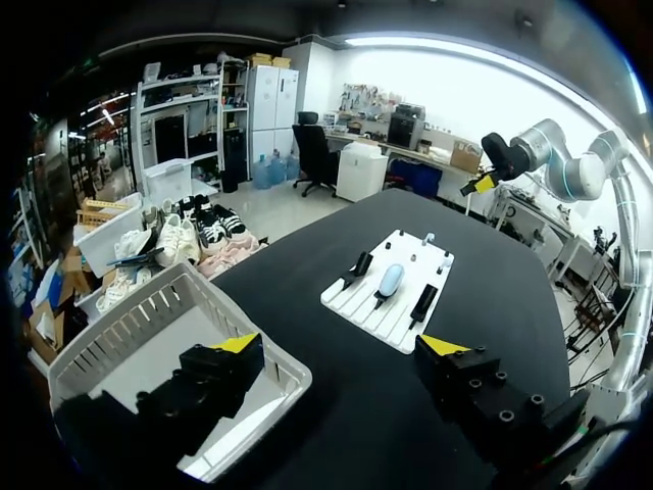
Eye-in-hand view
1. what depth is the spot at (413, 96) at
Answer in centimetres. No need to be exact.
239 centimetres
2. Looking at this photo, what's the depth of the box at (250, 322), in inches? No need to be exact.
7 inches
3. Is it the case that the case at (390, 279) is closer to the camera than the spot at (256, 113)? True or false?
True
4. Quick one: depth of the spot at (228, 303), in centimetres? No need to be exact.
20 centimetres
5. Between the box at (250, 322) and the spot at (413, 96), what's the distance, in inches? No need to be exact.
137 inches
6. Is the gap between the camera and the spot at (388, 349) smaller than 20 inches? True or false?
True
